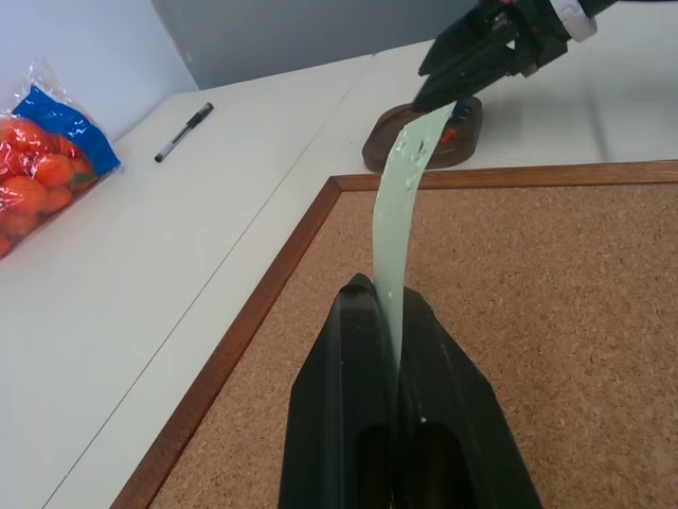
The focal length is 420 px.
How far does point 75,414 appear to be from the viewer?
0.818ft

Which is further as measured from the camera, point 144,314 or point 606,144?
point 144,314

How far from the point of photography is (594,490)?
0.128 metres

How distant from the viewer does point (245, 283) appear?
28.5cm

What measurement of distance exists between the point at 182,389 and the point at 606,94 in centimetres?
35.4

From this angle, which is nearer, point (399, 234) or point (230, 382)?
point (399, 234)

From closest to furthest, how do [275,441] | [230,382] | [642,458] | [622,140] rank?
[642,458] < [275,441] < [230,382] < [622,140]

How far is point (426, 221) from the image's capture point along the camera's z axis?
0.815 ft

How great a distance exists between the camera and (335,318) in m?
0.075

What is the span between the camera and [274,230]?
0.321 metres

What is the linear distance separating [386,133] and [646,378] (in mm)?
260

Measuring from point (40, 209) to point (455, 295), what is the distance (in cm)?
50.8

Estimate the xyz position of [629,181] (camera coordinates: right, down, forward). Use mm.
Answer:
(151, -39, 215)

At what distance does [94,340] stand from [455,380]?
303 mm

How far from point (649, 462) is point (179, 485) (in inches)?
6.86

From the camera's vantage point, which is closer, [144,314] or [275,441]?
[275,441]

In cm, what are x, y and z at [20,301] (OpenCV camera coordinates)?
(-29.0, 4.1, 37.8)

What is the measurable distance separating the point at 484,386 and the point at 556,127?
0.291 m

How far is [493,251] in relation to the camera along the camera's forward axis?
0.213m

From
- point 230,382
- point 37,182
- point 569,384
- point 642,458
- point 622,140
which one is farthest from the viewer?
point 37,182

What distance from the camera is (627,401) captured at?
143 mm

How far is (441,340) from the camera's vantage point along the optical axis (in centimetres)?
7.0

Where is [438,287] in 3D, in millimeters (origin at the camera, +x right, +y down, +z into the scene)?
(49, 15, 208)
